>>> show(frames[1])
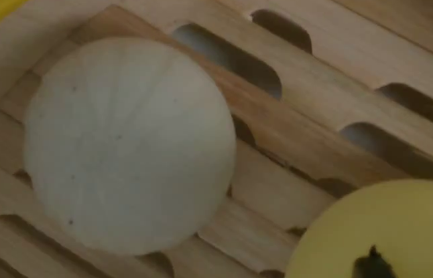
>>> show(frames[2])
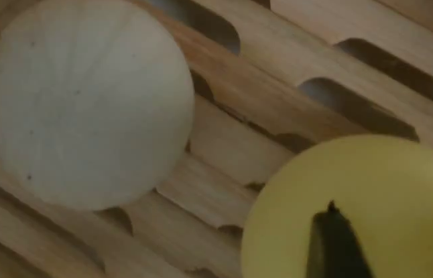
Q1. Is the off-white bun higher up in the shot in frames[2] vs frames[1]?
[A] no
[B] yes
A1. B

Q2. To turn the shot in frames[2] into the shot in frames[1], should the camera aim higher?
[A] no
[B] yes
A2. B

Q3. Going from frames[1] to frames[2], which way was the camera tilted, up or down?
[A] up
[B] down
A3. B

